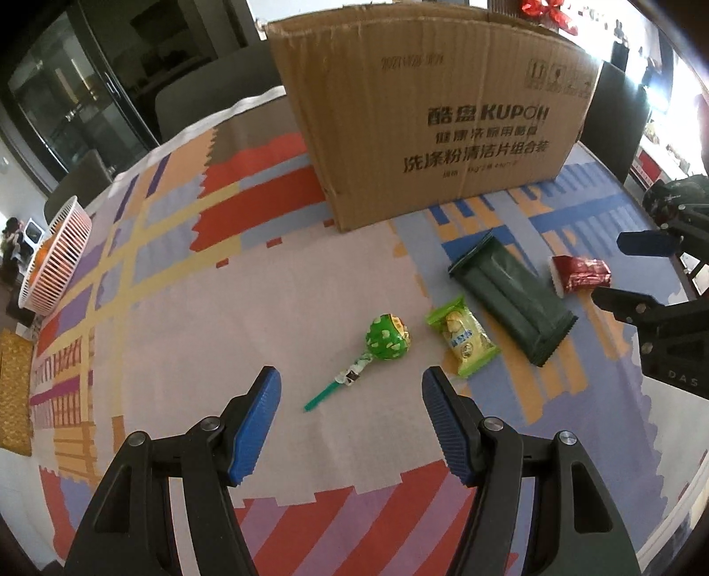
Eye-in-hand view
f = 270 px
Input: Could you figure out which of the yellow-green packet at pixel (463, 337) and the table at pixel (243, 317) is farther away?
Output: the table
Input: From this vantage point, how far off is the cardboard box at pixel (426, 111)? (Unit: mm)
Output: 119 mm
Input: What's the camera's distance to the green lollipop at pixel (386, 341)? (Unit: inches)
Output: 5.6 in
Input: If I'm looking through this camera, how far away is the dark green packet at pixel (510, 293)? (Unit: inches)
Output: 6.0 in
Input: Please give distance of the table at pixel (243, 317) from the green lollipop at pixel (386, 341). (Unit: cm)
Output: 10.8 cm
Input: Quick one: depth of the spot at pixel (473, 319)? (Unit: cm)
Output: 14.9 cm
